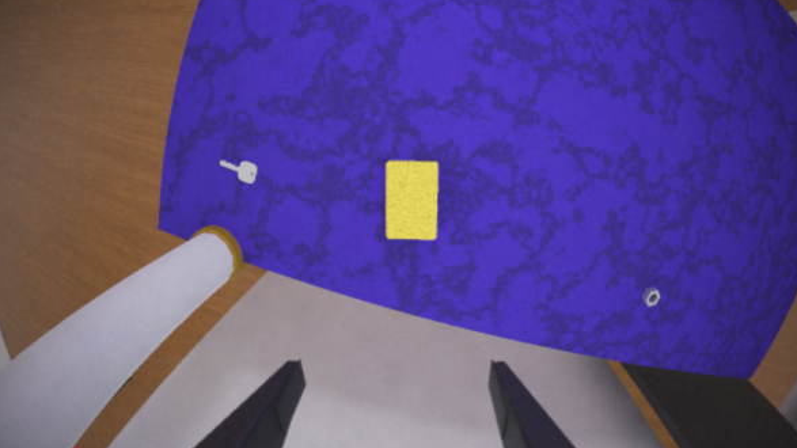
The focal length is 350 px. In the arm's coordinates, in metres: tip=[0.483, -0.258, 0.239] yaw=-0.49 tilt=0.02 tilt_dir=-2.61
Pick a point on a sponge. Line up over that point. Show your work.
Sponge: pixel (412, 198)
Spot straight below the gripper: (414, 202)
Error right in the image: about -0.002 m
Error up in the image: about 0.004 m
Image right, in the arm's axes = (cos(yaw), sin(yaw)) = (cos(-0.49), sin(-0.49)) = (0.882, -0.471)
Image up, in the arm's axes = (-sin(yaw), cos(yaw)) = (0.471, 0.882)
Move = error right * image right + error up * image up = -0.002 * (0.882, -0.471) + 0.004 * (0.471, 0.882) = (0.000, 0.004) m
Target = tip + move = (0.483, -0.258) + (0.000, 0.004) = (0.483, -0.254) m
Length of the move = sqrt(0.000^2 + 0.004^2) = 0.004 m
Lined up already (within 0.02 m)? 0.004 < 0.02, so yes
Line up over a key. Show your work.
Key: pixel (243, 170)
Spot straight below the gripper: (414, 202)
Error right in the image: about -0.228 m
Error up in the image: about 0.046 m
Image right, in the arm's axes = (cos(yaw), sin(yaw)) = (cos(-0.49), sin(-0.49)) = (0.882, -0.471)
Image up, in the arm's axes = (-sin(yaw), cos(yaw)) = (0.471, 0.882)
Move = error right * image right + error up * image up = -0.228 * (0.882, -0.471) + 0.046 * (0.471, 0.882) = (-0.179, 0.148) m
Target = tip + move = (0.483, -0.258) + (-0.179, 0.148) = (0.304, -0.110) m
Length of the move = sqrt((-0.179)^2 + 0.148^2) = 0.232 m
Lined up already (within 0.02 m)? 0.232 >= 0.02, so no
